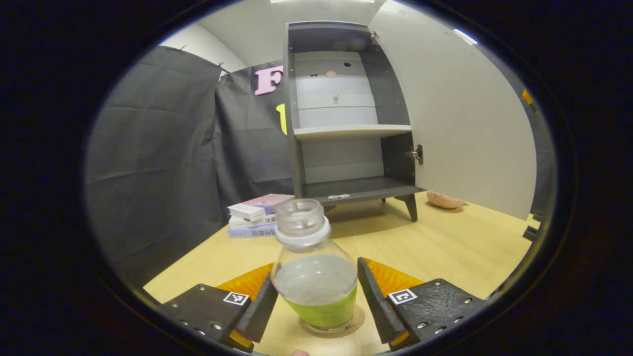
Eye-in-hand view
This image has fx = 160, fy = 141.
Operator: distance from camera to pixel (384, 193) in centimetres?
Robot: 41.9
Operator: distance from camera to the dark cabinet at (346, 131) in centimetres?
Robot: 40.6
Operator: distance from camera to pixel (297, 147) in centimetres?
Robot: 46.0
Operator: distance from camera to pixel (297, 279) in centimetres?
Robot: 8.8
